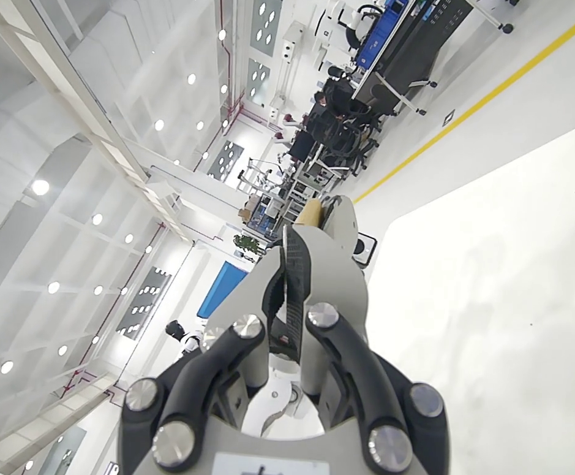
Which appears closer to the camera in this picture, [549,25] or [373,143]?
[549,25]

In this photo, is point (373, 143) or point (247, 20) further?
point (247, 20)

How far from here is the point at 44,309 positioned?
16.177 ft

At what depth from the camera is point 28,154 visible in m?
3.52

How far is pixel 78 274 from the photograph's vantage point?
18.239 feet

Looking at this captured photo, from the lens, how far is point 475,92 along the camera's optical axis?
248.2 centimetres

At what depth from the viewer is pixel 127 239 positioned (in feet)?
22.00

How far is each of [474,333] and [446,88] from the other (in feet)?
11.90

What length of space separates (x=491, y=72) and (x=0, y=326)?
272.15 inches

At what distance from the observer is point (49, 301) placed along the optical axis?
501.9cm

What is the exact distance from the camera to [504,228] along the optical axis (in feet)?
1.25

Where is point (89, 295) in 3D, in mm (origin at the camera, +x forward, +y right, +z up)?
(6132, -4364, -1261)

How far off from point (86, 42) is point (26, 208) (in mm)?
2460

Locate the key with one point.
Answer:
(280,336)

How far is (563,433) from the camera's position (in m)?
0.22

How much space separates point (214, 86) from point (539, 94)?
701.4cm

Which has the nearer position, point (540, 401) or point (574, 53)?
point (540, 401)

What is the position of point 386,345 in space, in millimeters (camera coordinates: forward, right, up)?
(524, 179, -192)
